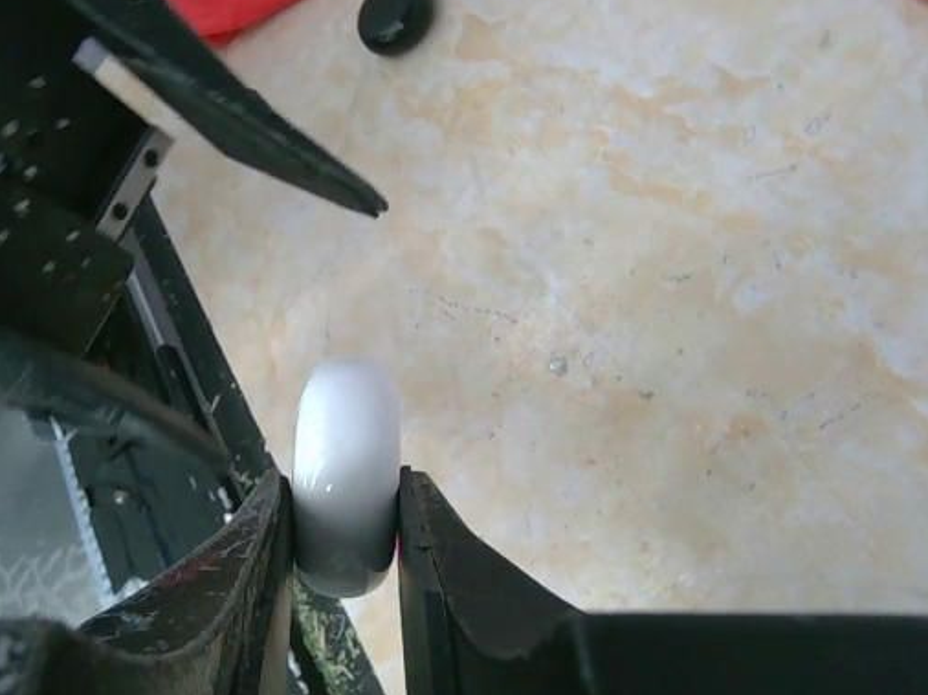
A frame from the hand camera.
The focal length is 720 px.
the round charging case_width: 19 millimeters.
the round charging case span: 45 millimeters.
distant one of the round charging case, the black disc: The black disc.
